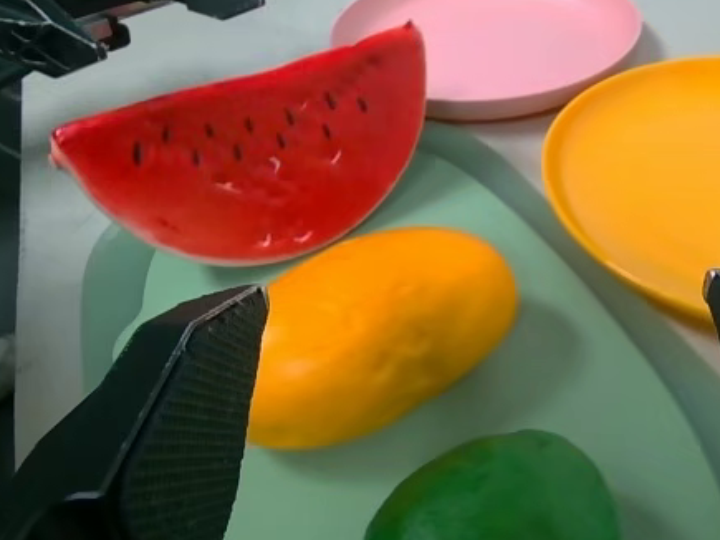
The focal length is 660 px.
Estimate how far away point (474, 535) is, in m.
0.143
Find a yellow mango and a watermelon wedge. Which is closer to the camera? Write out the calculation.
Yellow mango: pixel (381, 318), depth ≈ 19.0 cm
Watermelon wedge: pixel (249, 169), depth ≈ 25.5 cm
Depths: 19.0 < 25.5
Closer: yellow mango
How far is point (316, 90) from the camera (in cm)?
25.8
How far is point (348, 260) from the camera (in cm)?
20.9
